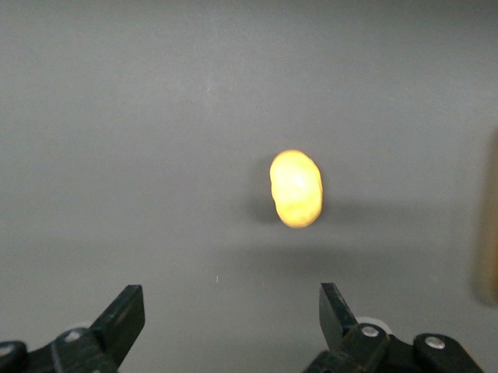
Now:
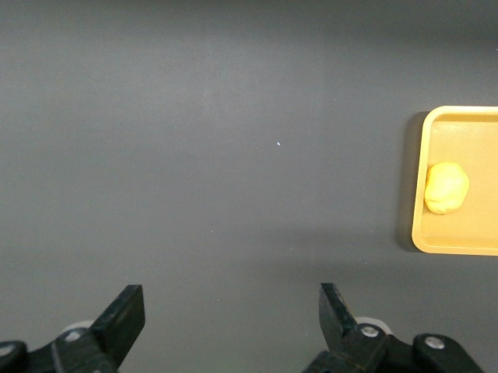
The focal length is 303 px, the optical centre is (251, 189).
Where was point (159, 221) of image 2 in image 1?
[143, 265]
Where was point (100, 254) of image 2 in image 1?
[64, 308]
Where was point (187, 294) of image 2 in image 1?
[182, 360]
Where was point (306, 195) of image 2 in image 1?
[348, 233]
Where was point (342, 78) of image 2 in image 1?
[405, 70]
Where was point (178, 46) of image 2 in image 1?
[167, 19]
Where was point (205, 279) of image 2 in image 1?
[207, 341]
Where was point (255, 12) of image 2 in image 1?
out of view
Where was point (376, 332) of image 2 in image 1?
on the gripper
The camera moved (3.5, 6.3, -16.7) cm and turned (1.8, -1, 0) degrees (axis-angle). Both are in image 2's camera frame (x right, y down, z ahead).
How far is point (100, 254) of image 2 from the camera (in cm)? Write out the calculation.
Same point in image 1: (64, 308)
Lens distortion: small
Without the rotation = (64, 308) rotated by (-1.8, 1, 0) degrees = (69, 318)
Disparity in y = 318 - 254 = 64 px
Pixels from centre = 318 - 189 = 129 px
Depth = (focal length * move down - pixels from centre * move ahead) / disparity = (303 * 6.3 - 129 * (-16.7)) / 64 = (1908.9 - (-2154.3)) / 64 = 4063.2 / 64 = 63.5 cm
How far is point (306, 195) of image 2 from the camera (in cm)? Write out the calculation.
Same point in image 1: (348, 233)
Lens distortion: small
Without the rotation = (348, 233) rotated by (-1.8, 1, 0) degrees = (354, 243)
Disparity in x = 354 - 306 = 48 px
Pixels from centre = 354 - 251 = 103 px
Depth = (focal length * move right - pixels from centre * move ahead) / disparity = (303 * 3.5 - 103 * (-16.7)) / 48 = (1060.5 - (-1720.1)) / 48 = 2780.6 / 48 = 57.9 cm
